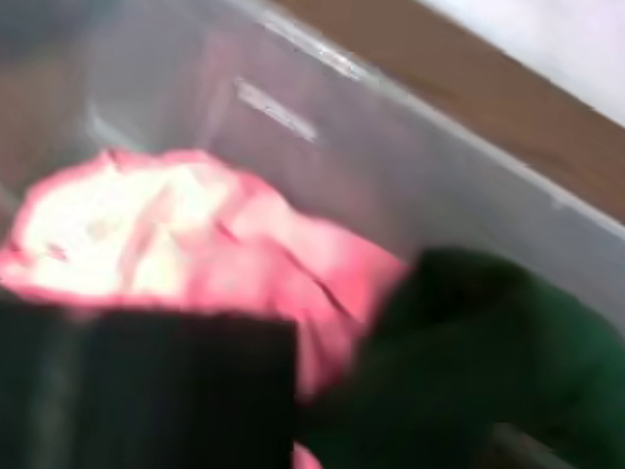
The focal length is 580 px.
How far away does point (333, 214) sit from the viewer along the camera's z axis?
269 millimetres

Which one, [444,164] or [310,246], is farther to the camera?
[310,246]

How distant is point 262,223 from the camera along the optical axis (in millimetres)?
259

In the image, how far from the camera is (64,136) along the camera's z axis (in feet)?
0.942

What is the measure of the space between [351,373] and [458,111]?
9.97 inches

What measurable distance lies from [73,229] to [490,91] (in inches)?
12.33

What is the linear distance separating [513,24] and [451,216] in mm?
251

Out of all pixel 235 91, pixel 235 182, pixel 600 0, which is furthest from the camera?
pixel 600 0

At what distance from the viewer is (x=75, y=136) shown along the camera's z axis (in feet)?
0.975

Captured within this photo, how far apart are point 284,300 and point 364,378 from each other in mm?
50

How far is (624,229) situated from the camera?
0.419 metres

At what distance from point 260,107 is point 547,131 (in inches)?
10.64

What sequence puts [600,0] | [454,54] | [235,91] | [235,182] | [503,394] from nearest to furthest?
[503,394]
[235,91]
[235,182]
[600,0]
[454,54]

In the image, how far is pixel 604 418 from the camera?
207 mm

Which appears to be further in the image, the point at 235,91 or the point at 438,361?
the point at 235,91

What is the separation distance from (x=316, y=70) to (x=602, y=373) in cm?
14.6

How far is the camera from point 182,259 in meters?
0.250

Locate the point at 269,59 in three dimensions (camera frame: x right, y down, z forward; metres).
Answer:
(-0.017, -0.066, 0.221)

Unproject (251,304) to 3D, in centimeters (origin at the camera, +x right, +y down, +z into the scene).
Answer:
(-2.6, 3.0, 24.6)

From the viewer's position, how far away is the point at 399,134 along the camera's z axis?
223 mm

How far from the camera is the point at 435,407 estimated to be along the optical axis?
0.689 feet

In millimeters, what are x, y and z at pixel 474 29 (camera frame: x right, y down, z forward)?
(117, -151, 451)
